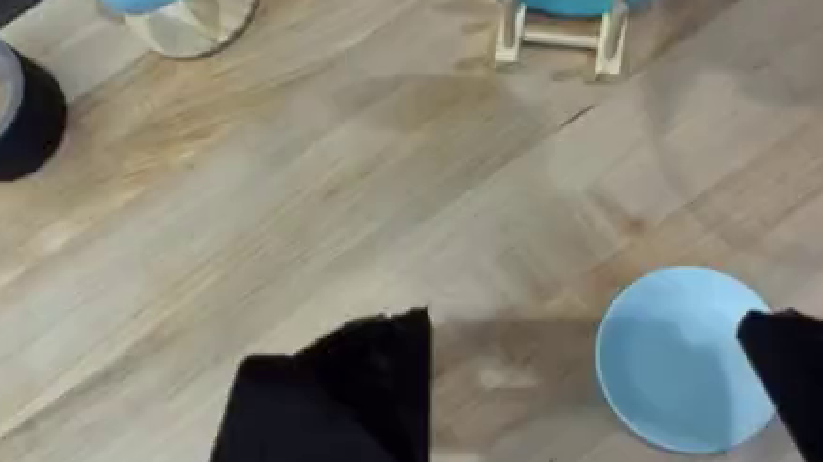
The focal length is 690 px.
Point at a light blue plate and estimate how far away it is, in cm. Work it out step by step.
Position in the image: (686, 393)
Endpoints: (678, 268), (688, 450)
Size in pixels = √((688 - 678)² + (450 - 268)²) = 182 px
Physical size ≈ 11.2 cm
Distance = focal length × physical size / size in pixels = 690 × 11.2 / 182 = 42.5 cm
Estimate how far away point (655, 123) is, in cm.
46.0
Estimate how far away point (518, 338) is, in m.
0.444
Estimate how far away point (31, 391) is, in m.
0.470
